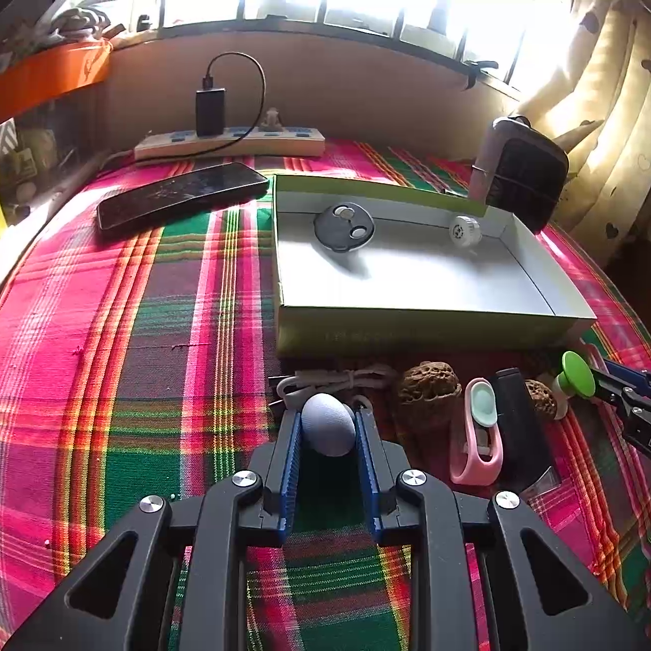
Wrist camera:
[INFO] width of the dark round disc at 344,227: 4.2 centimeters
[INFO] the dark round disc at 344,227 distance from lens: 20.5 centimeters
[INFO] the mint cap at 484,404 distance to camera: 12.5 centimeters
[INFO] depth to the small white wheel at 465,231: 23.3 centimeters
